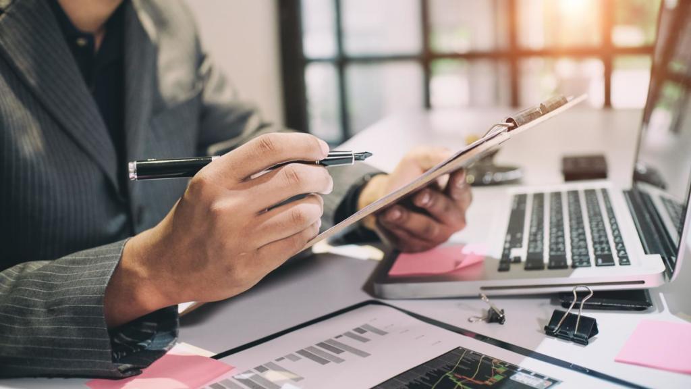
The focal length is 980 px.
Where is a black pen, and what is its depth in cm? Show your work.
Position in the image: (202, 161)
Endpoints: (130, 169), (370, 155)
Span in the image = √((370 - 130)² + (169 - 155)²) = 240 px
Physical span ≈ 14.9 cm
Depth = focal length × physical span / span in the image = 980 × 14.9 / 240 = 60.8 cm
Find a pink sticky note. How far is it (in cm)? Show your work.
Position in the image: (437, 260)
Endpoints: (389, 270), (485, 252)
Span in the image = √((485 - 389)² + (270 - 252)²) = 98 px
Physical span ≈ 7.3 cm
Depth = focal length × physical span / span in the image = 980 × 7.3 / 98 = 73.0 cm
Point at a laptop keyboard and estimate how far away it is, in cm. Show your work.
Position in the image: (563, 231)
Endpoints: (507, 234), (618, 229)
Span in the image = √((618 - 507)² + (234 - 229)²) = 111 px
Physical span ≈ 8.3 cm
Depth = focal length × physical span / span in the image = 980 × 8.3 / 111 = 73.3 cm
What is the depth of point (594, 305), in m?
0.637
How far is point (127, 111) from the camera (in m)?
0.849
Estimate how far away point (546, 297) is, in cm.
66.6
